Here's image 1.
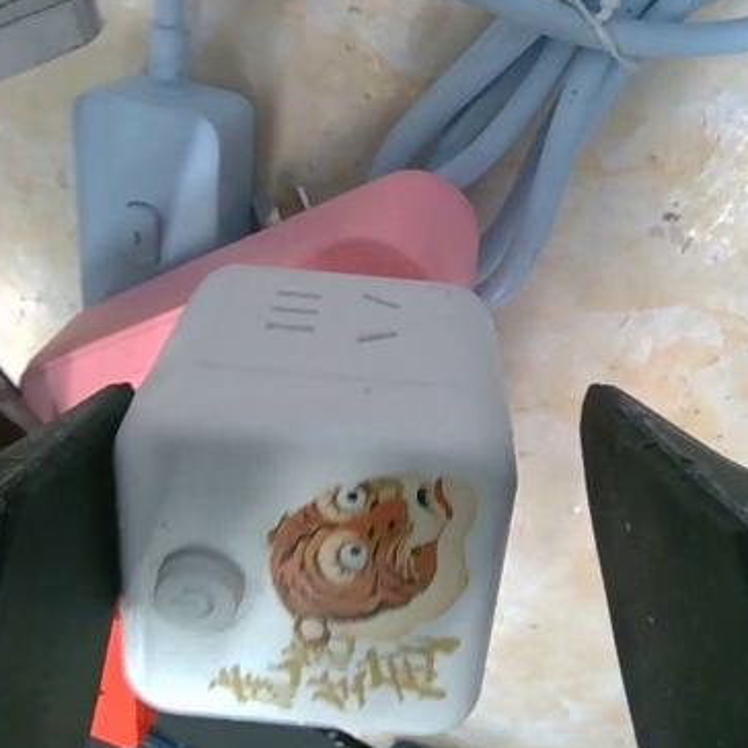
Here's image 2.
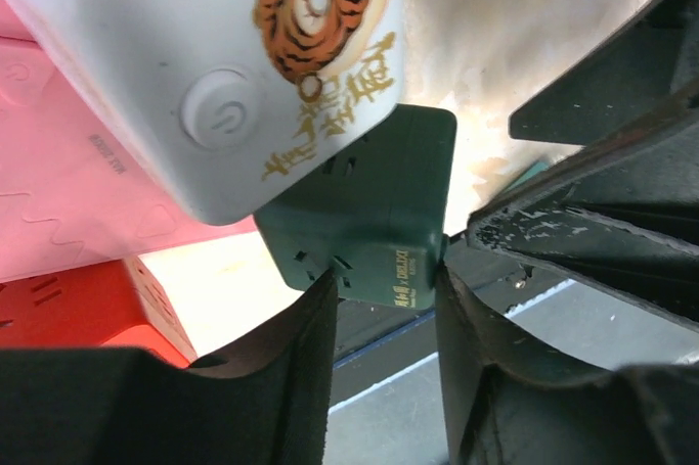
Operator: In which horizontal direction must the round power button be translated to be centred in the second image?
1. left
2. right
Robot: 2. right
